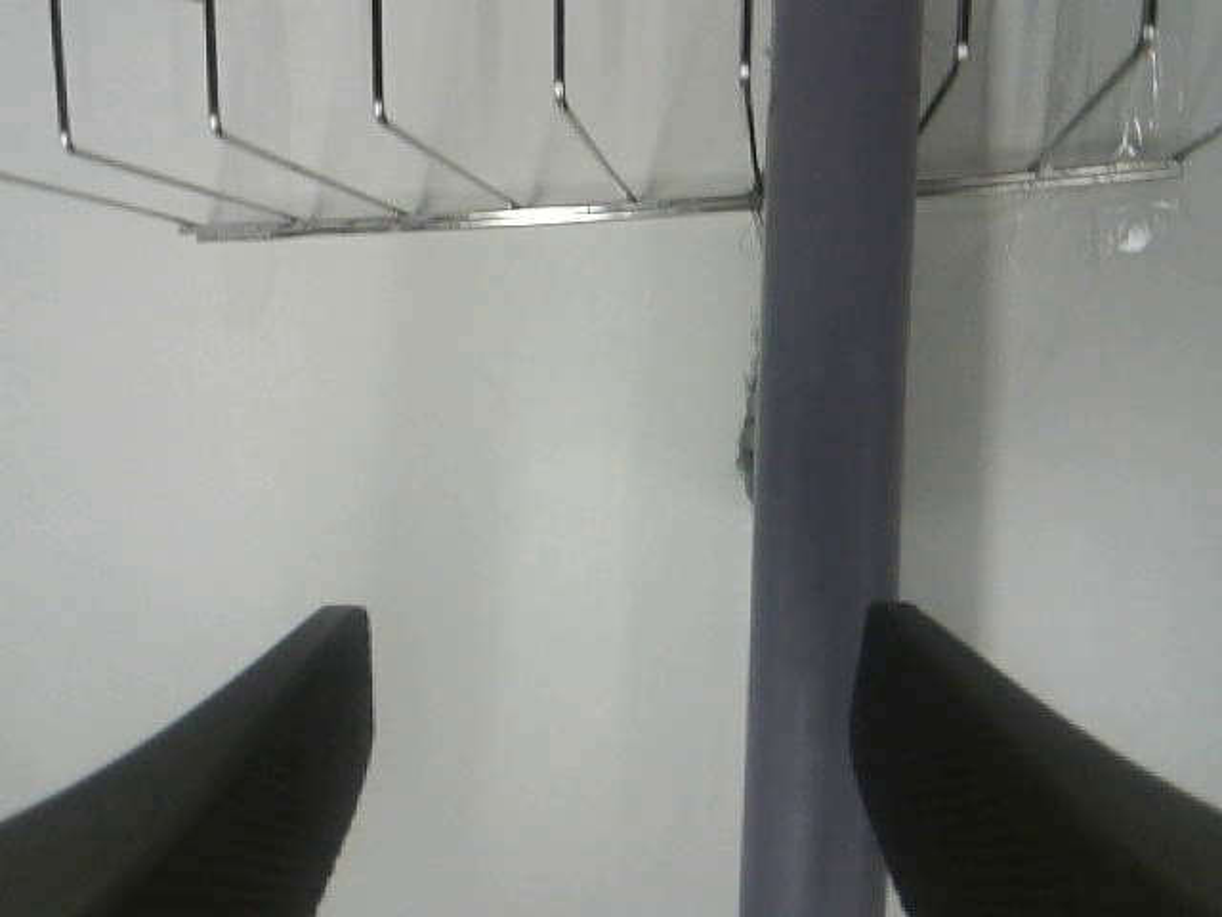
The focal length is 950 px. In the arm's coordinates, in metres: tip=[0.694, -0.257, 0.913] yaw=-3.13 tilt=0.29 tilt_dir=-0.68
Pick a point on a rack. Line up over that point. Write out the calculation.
Rack: pixel (388, 218)
Where the gripper would land: (729, 420)
Gap right in the image: about -0.114 m
Gap up in the image: about 0.061 m
Image right, in the arm's axes = (cos(yaw), sin(yaw)) = (cos(-3.13), sin(-3.13)) = (-1.000, -0.012)
Image up, in the arm's axes = (-sin(yaw), cos(yaw)) = (0.012, -1.000)
Move = gap right * image right + gap up * image up = -0.114 * (-1.000, -0.012) + 0.061 * (0.012, -1.000) = (0.115, -0.060) m
Goal = tip + move = (0.694, -0.257) + (0.115, -0.060) = (0.809, -0.317) m
Length of the move = sqrt(0.115^2 + (-0.060)^2) = 0.130 m
Lined up before the move (within 0.02 m)? 0.130 >= 0.02, so no
